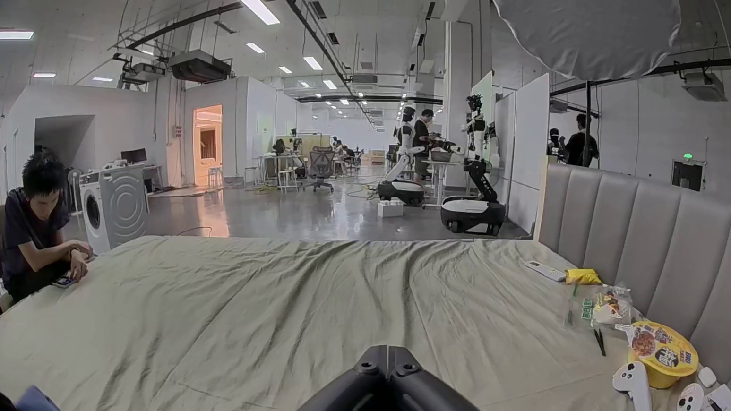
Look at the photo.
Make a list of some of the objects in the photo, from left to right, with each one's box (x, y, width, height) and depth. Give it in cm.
1. office chair: [308, 147, 27, 45], 507.3 cm
2. yellow snack packet: [565, 268, 37, 17], 68.0 cm
3. clear plastic bag: [565, 284, 69, 45], 55.3 cm

